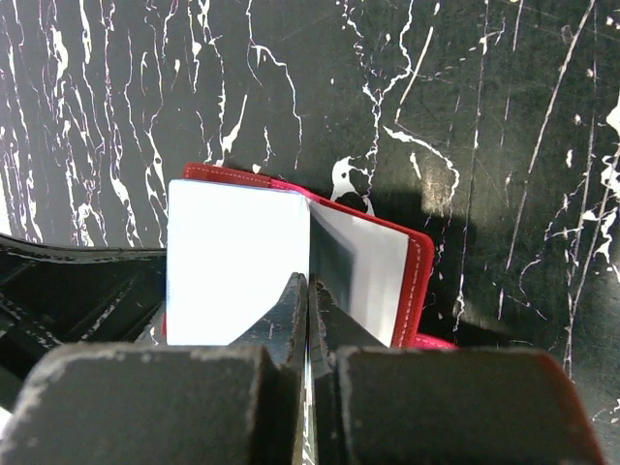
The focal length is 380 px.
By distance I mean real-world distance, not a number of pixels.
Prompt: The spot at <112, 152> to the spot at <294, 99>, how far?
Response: 0.191 meters

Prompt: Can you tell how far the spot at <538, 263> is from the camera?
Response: 0.132 meters

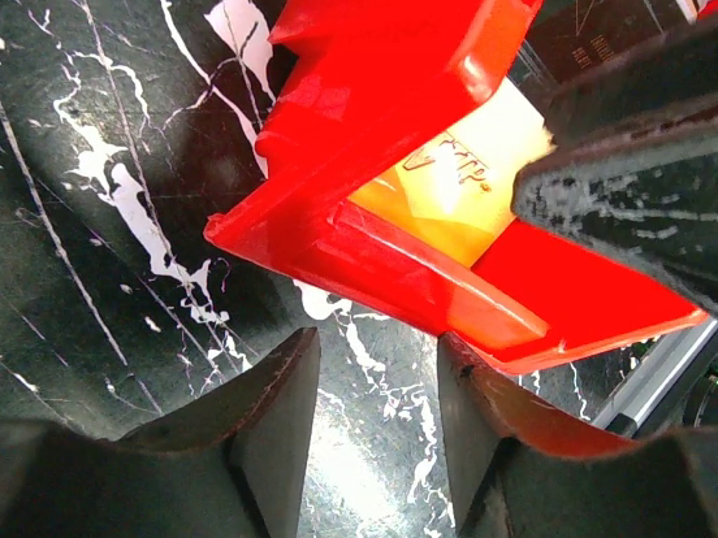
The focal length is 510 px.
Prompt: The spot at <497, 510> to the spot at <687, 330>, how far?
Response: 0.327 meters

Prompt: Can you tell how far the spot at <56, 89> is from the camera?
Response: 0.110 meters

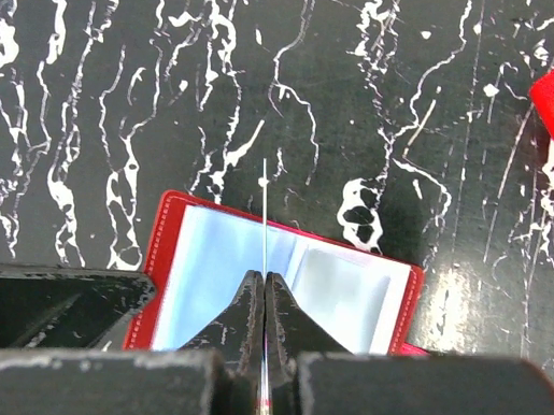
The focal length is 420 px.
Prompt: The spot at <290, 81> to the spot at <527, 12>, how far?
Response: 0.133 meters

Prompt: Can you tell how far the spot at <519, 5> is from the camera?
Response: 0.233 meters

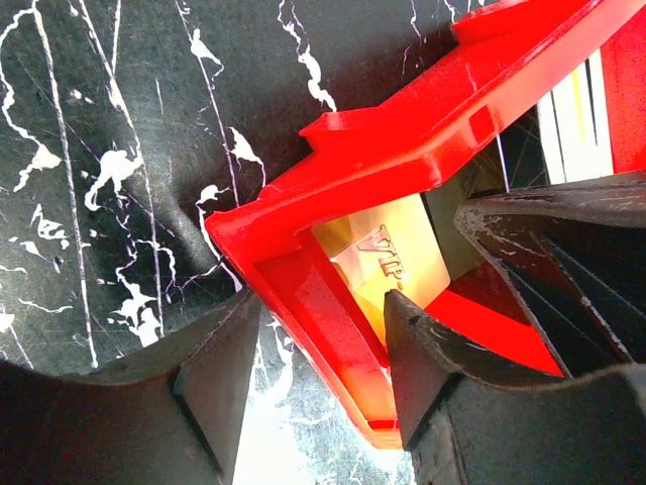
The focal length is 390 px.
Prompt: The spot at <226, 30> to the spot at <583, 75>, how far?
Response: 0.139 meters

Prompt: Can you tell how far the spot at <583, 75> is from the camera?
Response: 0.156 meters

